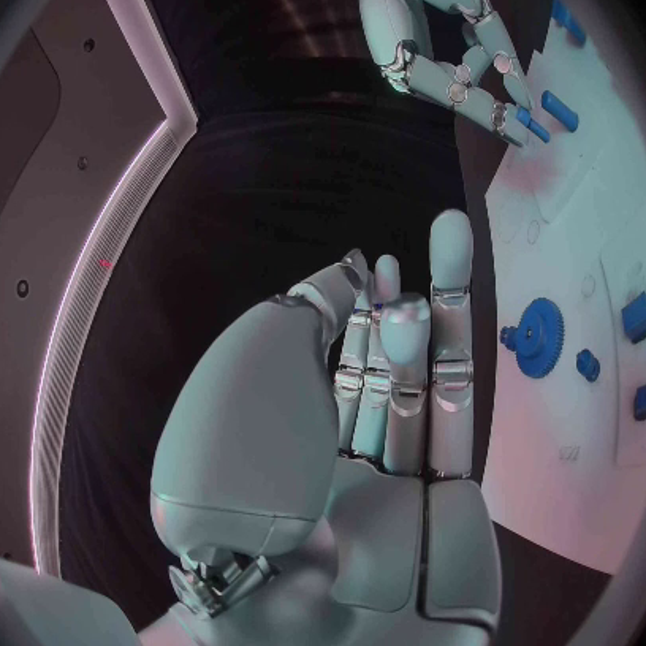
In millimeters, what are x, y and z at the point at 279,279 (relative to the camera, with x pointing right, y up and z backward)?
(-146, 119, -703)

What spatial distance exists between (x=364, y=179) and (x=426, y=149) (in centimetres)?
36.6

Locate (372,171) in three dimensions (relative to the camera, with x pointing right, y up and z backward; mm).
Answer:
(212, 501, -794)

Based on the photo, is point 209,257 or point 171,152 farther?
point 171,152

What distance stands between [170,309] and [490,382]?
0.978 meters

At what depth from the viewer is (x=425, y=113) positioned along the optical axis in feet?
2.750

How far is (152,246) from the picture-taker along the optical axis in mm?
851

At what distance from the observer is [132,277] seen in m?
0.807

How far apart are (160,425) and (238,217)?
0.725 metres

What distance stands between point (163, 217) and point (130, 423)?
2.804 ft

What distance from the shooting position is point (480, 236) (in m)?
0.296

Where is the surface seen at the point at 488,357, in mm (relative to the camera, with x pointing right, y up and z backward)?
(227, -36, -241)

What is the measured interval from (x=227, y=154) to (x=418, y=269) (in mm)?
1089

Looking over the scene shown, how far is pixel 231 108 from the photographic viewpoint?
1.090 meters

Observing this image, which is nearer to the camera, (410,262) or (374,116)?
(410,262)

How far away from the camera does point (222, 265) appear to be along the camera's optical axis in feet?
2.469

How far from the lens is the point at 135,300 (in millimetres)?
759

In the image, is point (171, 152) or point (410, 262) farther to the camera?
point (171, 152)

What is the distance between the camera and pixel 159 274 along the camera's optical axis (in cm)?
78.5

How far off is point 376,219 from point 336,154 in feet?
1.158

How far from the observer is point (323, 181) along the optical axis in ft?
2.649
